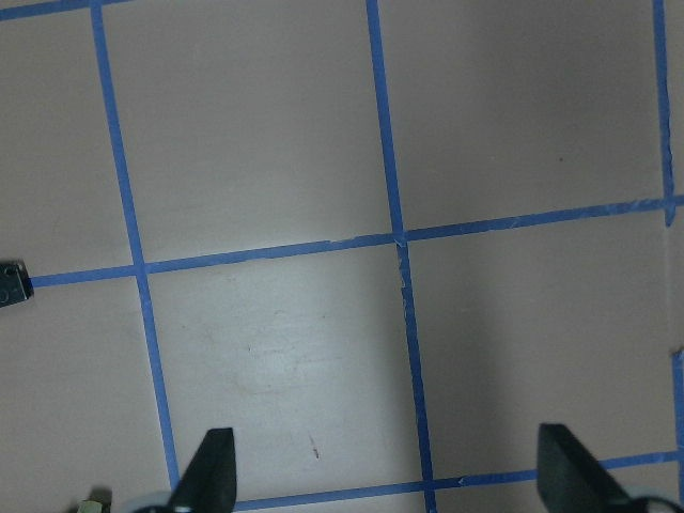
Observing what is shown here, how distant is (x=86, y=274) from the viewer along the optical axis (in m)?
0.46

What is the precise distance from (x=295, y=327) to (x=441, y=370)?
5.60 inches

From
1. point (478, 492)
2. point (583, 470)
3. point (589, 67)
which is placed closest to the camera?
point (583, 470)

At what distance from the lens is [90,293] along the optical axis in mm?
457

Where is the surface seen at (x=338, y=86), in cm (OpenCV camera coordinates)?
(-0.8, -14.9, 43.5)

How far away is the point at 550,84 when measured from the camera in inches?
17.03

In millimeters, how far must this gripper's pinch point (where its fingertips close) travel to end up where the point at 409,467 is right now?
346

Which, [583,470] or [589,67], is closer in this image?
[583,470]

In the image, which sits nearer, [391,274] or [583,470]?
[583,470]

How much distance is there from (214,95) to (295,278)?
17.8 centimetres

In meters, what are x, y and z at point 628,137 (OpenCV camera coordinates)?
(0.250, -0.105, 0.436)

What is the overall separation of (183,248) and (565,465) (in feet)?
1.28

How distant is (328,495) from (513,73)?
1.397ft

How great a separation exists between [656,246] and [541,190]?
0.12 metres

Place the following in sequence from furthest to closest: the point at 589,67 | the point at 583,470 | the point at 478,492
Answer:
1. the point at 478,492
2. the point at 589,67
3. the point at 583,470

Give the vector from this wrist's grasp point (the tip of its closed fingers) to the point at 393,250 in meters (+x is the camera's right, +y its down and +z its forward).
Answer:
(0.031, -0.063, 0.289)

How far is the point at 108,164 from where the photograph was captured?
0.44 meters

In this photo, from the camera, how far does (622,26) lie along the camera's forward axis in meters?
0.43

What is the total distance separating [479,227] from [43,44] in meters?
0.42

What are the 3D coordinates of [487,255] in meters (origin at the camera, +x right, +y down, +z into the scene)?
(0.128, 0.000, 0.449)

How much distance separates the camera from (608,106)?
0.43 metres

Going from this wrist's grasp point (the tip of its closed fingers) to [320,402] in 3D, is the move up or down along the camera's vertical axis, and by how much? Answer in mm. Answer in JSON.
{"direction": "down", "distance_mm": 80}

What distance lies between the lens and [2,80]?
437 mm

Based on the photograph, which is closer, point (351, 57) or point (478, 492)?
point (351, 57)

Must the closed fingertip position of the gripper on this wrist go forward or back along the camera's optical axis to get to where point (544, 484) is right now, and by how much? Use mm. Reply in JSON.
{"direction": "back", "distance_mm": 20}

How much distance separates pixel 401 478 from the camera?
47.3 cm

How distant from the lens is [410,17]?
42.8cm
